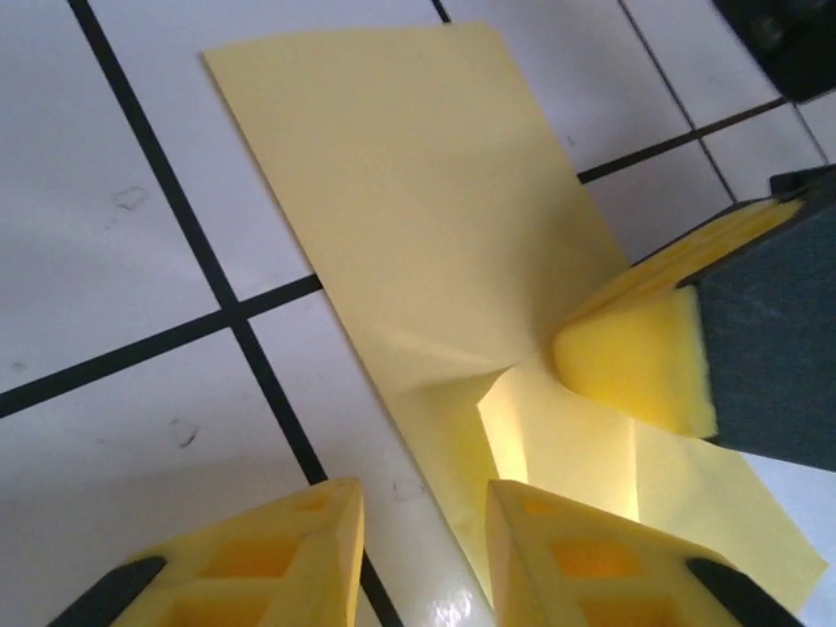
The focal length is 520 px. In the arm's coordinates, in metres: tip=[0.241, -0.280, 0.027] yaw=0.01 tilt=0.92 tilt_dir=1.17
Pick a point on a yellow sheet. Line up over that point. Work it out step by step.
Yellow sheet: at (451, 231)
Spot straight below the gripper: (382, 505)
Gap right in the picture ≈ 0.018 m
Gap up in the picture ≈ 0.069 m
Picture right, in the arm's axes = (cos(yaw), sin(yaw)) = (cos(0.01), sin(0.01)) = (1.000, 0.010)
Picture up, in the arm's axes = (-sin(yaw), cos(yaw)) = (-0.010, 1.000)
Move = gap right * picture right + gap up * picture up = 0.018 * (1.000, 0.010) + 0.069 * (-0.010, 1.000) = (0.017, 0.069) m
Target = tip + move = (0.241, -0.280) + (0.017, 0.069) = (0.258, -0.211) m
Length of the move = sqrt(0.017^2 + 0.069^2) = 0.071 m
Lined up before the move (within 0.02 m)? 0.071 >= 0.02, so no
